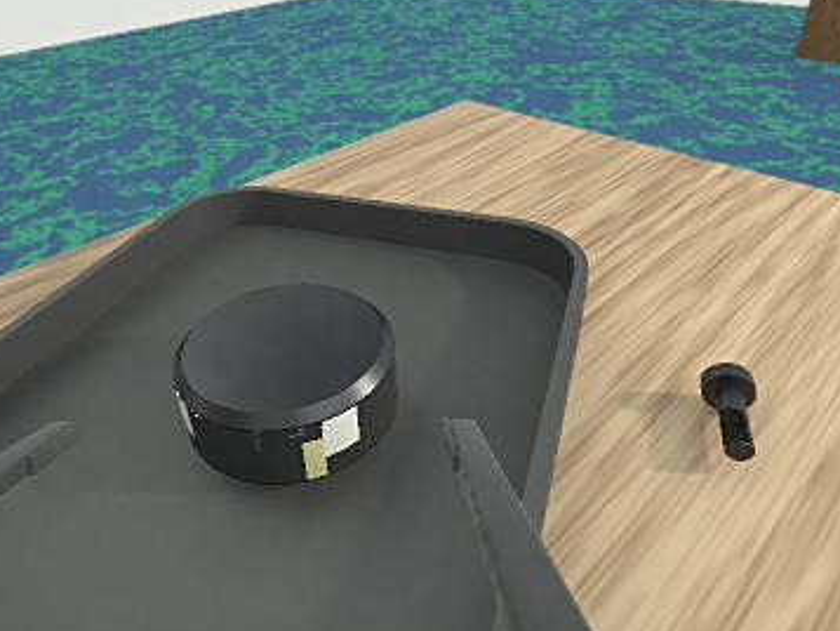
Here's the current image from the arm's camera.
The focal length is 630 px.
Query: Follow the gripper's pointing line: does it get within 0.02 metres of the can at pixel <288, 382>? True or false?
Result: True
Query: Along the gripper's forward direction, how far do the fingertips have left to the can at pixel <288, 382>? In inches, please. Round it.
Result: 3 inches
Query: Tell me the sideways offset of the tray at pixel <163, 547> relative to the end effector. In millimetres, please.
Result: Left 43 millimetres
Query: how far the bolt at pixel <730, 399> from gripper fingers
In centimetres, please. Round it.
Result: 18 centimetres
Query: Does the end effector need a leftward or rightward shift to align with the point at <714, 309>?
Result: Right
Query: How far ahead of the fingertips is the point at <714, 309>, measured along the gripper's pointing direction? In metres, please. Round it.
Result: 0.15 metres
